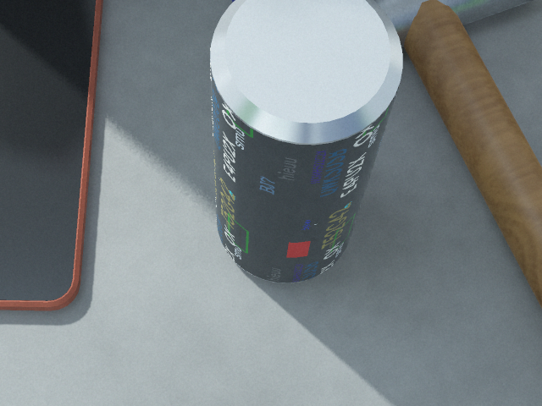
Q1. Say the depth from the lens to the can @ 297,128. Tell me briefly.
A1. The can @ 297,128 sits about 26.9 centimetres away.

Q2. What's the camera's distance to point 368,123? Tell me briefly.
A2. Maybe 27.3 centimetres.

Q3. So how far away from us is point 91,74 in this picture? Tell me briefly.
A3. 41.3 centimetres, roughly.

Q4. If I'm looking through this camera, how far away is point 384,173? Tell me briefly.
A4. Looks like 41.0 centimetres.

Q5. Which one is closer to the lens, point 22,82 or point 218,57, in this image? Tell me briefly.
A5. I'd say point 218,57.

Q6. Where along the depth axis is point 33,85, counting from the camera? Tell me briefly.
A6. It's roughly 41.0 centimetres from the lens.

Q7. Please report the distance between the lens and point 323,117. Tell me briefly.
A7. The depth is 26.9 centimetres.

